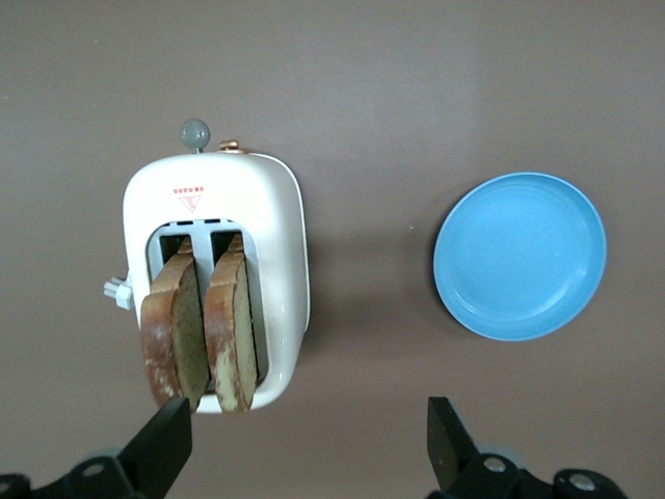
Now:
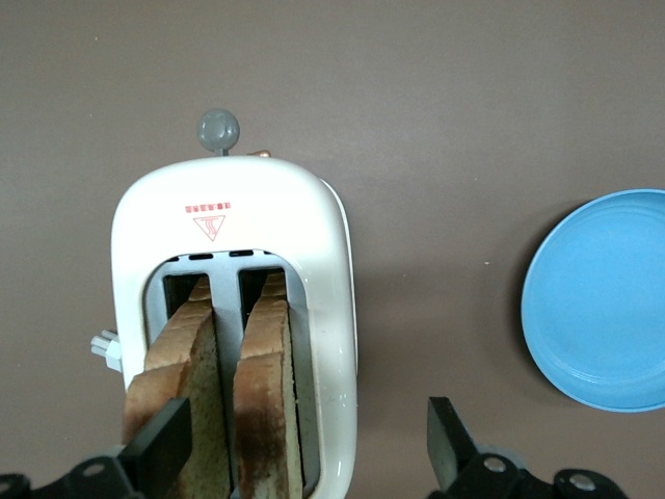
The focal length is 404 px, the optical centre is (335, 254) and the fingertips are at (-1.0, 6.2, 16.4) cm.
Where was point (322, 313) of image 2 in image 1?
[267, 261]
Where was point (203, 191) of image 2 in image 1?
[185, 179]
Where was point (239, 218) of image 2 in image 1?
[210, 197]
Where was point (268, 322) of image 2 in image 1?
[228, 266]
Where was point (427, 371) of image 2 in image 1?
[364, 311]
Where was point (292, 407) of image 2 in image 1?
[247, 322]
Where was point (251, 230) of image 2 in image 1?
[219, 205]
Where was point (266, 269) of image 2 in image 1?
[230, 232]
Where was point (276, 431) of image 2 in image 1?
[228, 326]
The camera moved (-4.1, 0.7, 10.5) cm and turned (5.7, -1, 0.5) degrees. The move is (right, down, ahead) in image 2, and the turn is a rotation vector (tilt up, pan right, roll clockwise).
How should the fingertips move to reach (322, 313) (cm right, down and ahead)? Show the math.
Same point in image 1: (267, 261)
Lens distortion: small
With the camera's turn undone = (267, 261) rotated by (-5.7, 1, -0.5) degrees = (274, 302)
Parallax in x = 274 - 322 = -48 px
Pixels from centre = 274 - 335 = -61 px
Depth = (focal length * move right - pixels from centre * move ahead) / parallax = (404 * (-4.1) - (-61) * 10.5) / (-48) = (-1656.4 - (-640.5)) / (-48) = -1015.9 / (-48) = 21.2 cm
Right of the camera = (x - centre x) * depth / focal length = (322 - 335) * 21.2 / 404 = -0.7 cm
Down from the camera = (y - centre y) * depth / focal length = (313 - 254) * 21.2 / 404 = 3.1 cm
Offset = (right, down, depth) - fingertips = (-0.7, 3.1, 21.2) - (-1.0, 6.2, 16.4) = (0.3, -3.1, 4.8) cm
Between the fingers? no
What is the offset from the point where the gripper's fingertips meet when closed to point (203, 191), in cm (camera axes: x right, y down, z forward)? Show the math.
Same point in image 1: (185, 179)
Lens distortion: small
With the camera's turn undone = (185, 179) rotated by (-5.7, 1, -0.5) degrees = (194, 222)
Parallax in y = 222 - 191 = 31 px
Pixels from centre = 222 - 254 = -32 px
Depth = (focal length * move down - pixels from centre * move ahead) / parallax = (404 * 0.7 - (-32) * 10.5) / 31 = (282.8 - (-336)) / 31 = 618.8 / 31 = 20.0 cm
Right of the camera = (x - centre x) * depth / focal length = (203 - 335) * 20.0 / 404 = -6.5 cm
Down from the camera = (y - centre y) * depth / focal length = (191 - 254) * 20.0 / 404 = -3.1 cm
Offset = (right, down, depth) - fingertips = (-6.5, -3.1, 20.0) - (-1.0, 6.2, 16.4) = (-5.5, -9.3, 3.6) cm
Between the fingers? no
